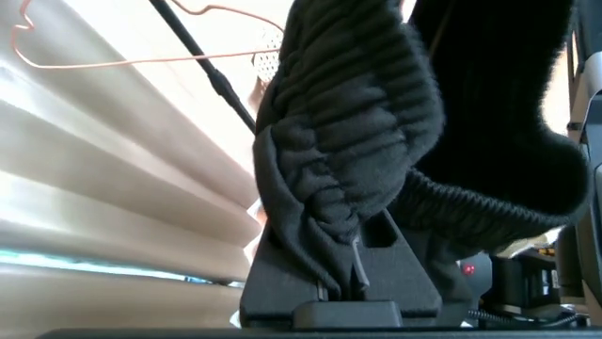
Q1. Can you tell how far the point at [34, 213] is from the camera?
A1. 49.0 cm from the camera.

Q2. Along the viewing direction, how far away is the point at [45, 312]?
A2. Close to 52.9 cm.

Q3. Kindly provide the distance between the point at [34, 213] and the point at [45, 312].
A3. I'd say 18.2 cm.

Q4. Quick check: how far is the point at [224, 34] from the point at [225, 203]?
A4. Close to 57.9 cm.

